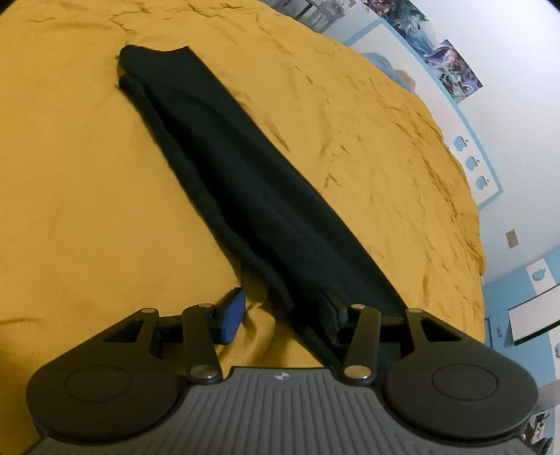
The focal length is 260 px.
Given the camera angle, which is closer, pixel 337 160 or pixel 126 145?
pixel 126 145

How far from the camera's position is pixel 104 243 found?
4.93 inches

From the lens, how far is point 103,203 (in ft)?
0.431

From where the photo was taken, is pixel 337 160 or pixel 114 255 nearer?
pixel 114 255

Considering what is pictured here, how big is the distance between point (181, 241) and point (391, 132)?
3.177 ft

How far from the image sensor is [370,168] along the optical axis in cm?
49.2

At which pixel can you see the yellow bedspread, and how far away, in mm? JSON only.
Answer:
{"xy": [88, 210], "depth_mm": 123}

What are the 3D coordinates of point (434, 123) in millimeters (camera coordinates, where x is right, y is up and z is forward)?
(918, 687, 1288)

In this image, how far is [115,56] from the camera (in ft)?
0.552

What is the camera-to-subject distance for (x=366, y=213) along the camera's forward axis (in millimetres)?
384

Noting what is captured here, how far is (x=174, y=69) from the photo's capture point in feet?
0.653

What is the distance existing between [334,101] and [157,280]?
1.815 ft

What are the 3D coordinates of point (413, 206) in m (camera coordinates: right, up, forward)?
(0.338, 0.079, 0.617)

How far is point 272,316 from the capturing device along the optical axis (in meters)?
0.167

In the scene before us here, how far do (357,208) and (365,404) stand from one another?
0.340 metres

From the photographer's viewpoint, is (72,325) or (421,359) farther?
(72,325)

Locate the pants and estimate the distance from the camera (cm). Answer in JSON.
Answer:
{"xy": [245, 182], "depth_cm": 18.8}

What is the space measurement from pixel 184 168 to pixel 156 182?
0.083ft

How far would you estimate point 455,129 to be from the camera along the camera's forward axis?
1.496 meters
